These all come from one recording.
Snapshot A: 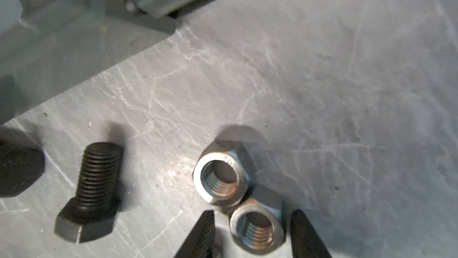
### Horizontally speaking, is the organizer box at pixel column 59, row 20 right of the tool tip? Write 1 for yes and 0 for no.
0

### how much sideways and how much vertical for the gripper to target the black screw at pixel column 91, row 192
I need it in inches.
left 3.0; up 0.3

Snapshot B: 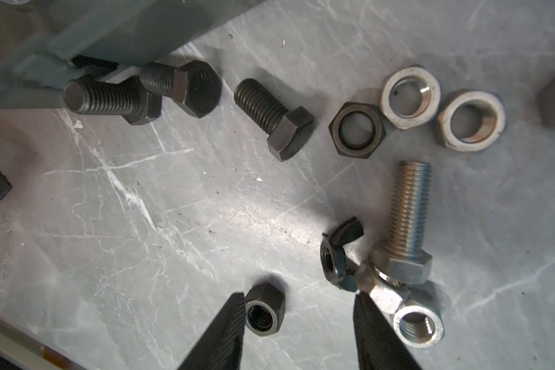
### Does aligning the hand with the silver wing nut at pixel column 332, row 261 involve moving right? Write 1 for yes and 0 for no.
1

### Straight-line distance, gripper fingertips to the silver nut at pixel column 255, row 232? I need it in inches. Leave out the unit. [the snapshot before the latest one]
0.2

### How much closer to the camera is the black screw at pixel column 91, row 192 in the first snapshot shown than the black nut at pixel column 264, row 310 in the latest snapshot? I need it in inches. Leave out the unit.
2.0

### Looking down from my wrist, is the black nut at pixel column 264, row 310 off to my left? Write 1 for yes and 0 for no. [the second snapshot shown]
1

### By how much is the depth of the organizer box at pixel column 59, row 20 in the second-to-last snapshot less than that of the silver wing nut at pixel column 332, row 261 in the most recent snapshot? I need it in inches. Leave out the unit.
3.2

